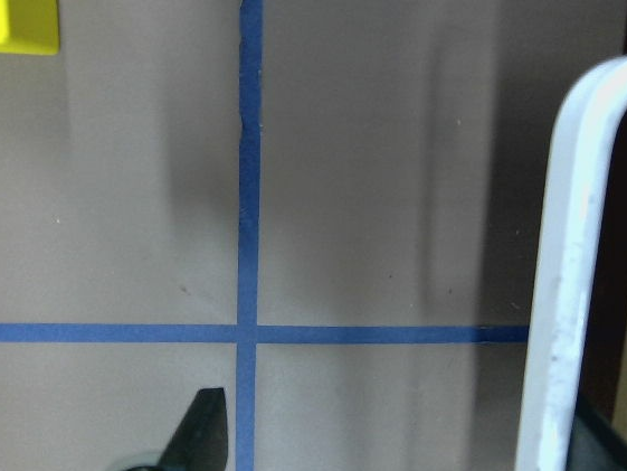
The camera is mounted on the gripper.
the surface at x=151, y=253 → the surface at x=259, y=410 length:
4 inches
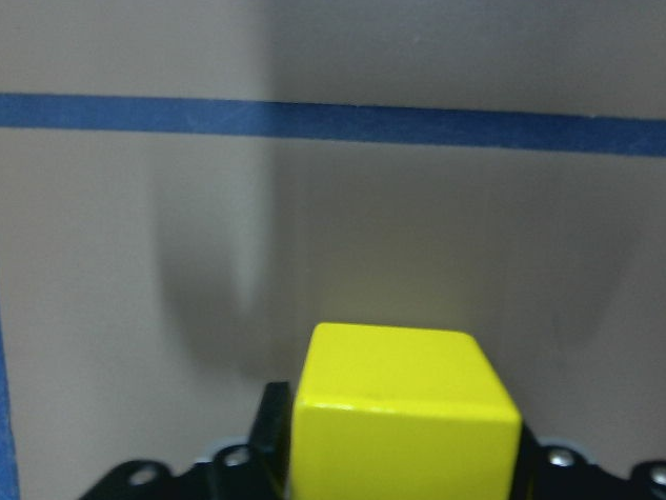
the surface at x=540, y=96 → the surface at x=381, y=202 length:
2 inches
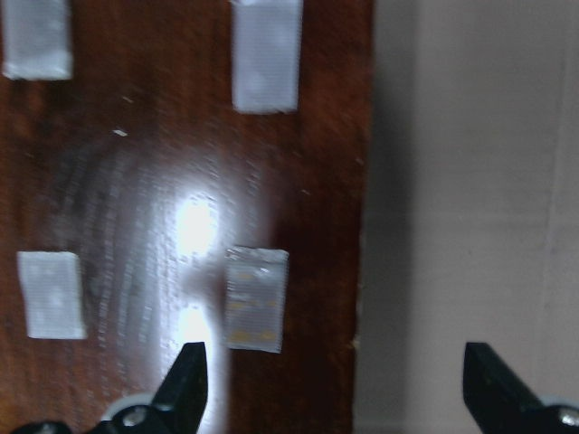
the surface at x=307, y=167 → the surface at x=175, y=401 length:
6 inches
